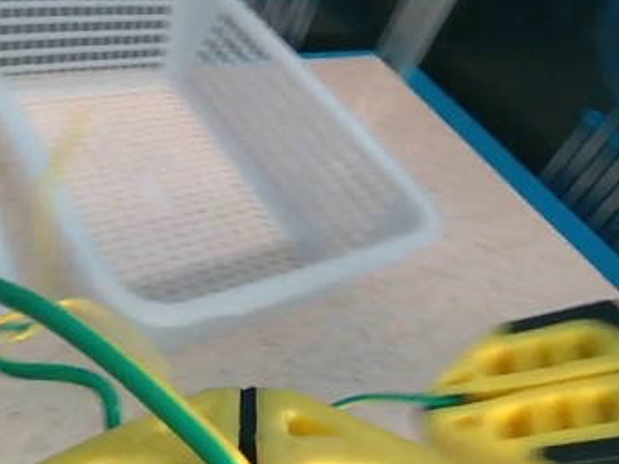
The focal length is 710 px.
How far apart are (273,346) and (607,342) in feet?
1.03

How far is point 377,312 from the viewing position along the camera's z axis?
0.57m

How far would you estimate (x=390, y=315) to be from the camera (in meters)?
0.58

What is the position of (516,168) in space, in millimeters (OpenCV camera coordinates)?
(241, -76, 855)

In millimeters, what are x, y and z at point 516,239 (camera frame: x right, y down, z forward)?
(202, 5, 724)

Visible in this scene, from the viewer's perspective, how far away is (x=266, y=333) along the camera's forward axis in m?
0.52

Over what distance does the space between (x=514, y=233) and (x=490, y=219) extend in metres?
0.03

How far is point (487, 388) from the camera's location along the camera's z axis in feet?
0.73

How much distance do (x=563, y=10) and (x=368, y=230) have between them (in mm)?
411

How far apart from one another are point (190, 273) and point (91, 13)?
0.820 feet

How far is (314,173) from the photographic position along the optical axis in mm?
574

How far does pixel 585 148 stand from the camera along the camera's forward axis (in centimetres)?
79.6

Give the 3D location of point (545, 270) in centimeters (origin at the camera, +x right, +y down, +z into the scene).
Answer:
(22.3, 3.5, 70.5)

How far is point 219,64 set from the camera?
63.7 centimetres

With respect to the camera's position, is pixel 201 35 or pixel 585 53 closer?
pixel 201 35

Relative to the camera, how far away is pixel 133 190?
1.816ft

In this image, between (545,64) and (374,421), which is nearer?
(374,421)

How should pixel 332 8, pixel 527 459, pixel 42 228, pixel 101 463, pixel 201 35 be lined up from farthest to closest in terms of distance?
pixel 332 8
pixel 201 35
pixel 42 228
pixel 527 459
pixel 101 463

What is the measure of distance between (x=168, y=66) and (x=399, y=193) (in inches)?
10.92

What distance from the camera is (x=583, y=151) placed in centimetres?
79.7

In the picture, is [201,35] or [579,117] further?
[579,117]

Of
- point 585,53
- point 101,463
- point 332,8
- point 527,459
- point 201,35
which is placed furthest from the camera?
point 332,8

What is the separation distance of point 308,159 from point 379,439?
504 mm
